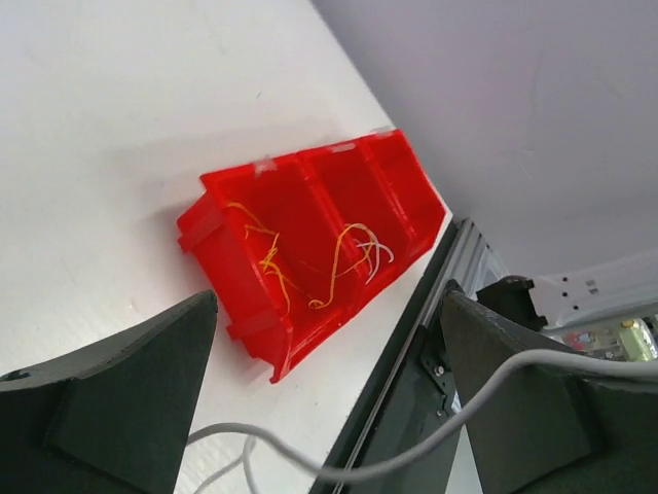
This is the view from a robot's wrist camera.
left/right shift for the red tray at <368, 180> ... Right by 1.9 inches.
tool tip to the red tray at <368, 180> along axis ... 11.9 inches.
